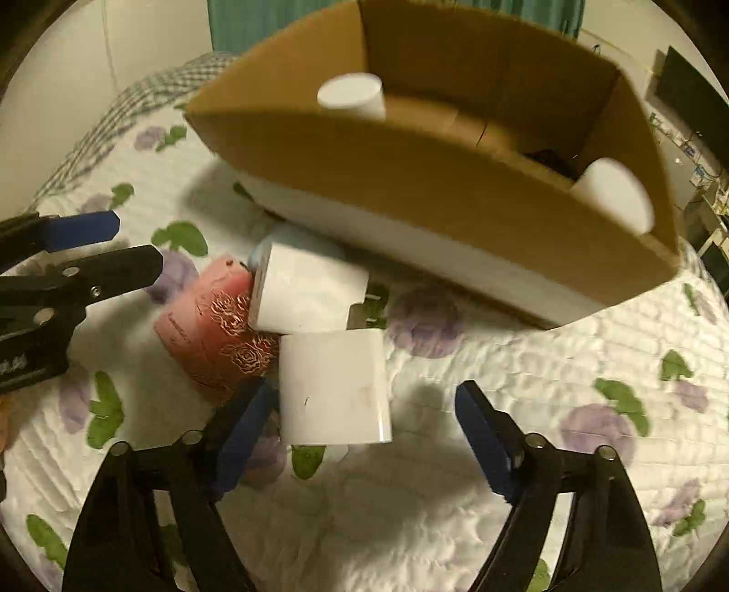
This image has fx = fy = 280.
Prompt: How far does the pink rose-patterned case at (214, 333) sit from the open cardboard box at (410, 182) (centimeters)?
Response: 12.3 centimeters

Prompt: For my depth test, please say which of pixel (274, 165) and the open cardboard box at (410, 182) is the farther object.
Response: Pixel (274, 165)

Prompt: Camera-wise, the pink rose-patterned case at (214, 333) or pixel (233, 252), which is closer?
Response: The pink rose-patterned case at (214, 333)

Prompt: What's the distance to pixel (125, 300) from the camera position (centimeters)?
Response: 13.5 centimeters

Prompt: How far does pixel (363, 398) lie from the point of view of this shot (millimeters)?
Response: 113 millimeters

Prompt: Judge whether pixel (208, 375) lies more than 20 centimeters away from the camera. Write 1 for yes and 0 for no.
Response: 0

